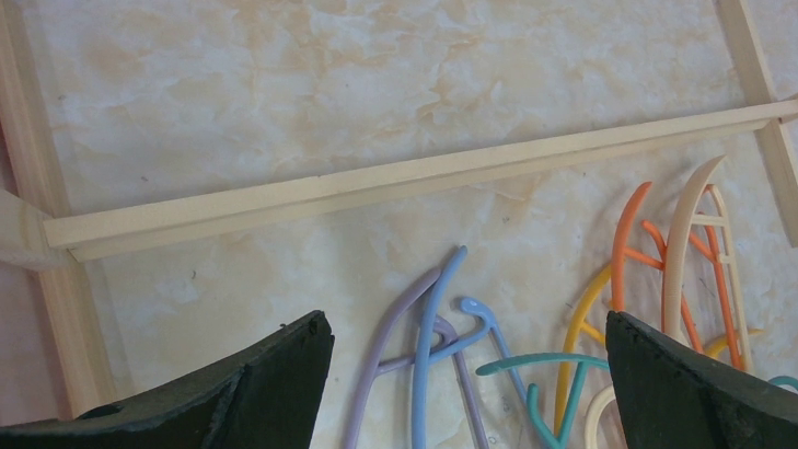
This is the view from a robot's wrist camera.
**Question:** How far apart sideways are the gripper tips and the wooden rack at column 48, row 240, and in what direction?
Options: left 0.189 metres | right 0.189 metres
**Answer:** left 0.189 metres

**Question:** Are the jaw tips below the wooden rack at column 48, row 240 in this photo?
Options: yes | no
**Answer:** yes

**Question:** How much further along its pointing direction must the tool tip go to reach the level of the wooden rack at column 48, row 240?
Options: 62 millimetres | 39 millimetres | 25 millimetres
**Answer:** 62 millimetres

